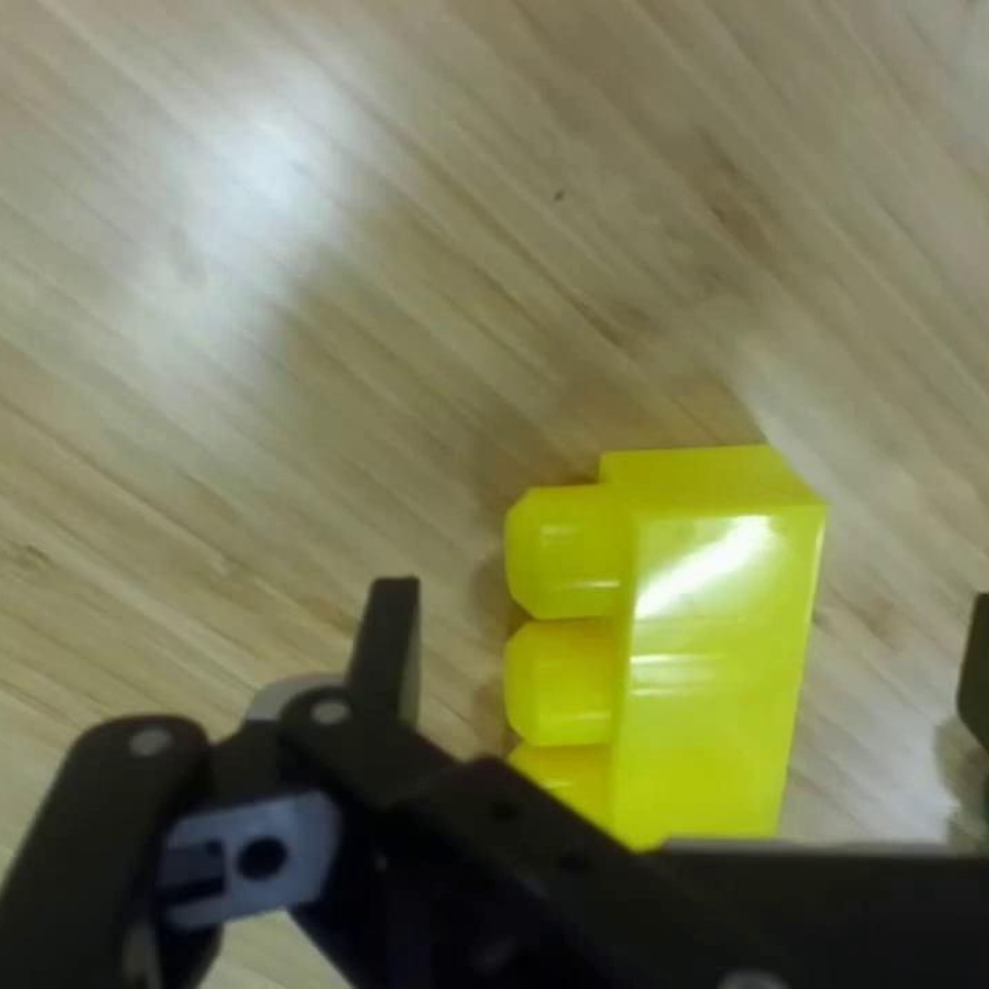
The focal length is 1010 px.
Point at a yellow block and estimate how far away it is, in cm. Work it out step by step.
Pixel: (661, 558)
Opposite edges: (507, 646), (804, 646)
Apparent span = 804 - 507 = 297 px
True span ≈ 5.8 cm
Depth = focal length * true span / apparent span = 1010 * 5.8 / 297 = 19.7 cm
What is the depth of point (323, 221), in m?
0.185
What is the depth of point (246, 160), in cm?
17.9
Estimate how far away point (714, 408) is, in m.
0.208
